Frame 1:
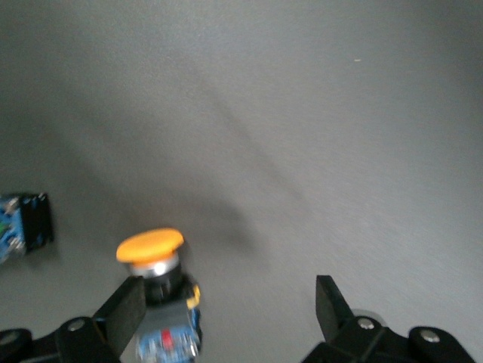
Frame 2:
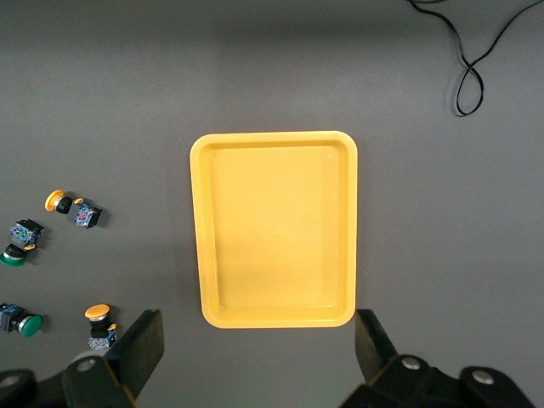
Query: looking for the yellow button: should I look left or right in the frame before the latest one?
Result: left
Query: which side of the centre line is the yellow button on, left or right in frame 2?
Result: left
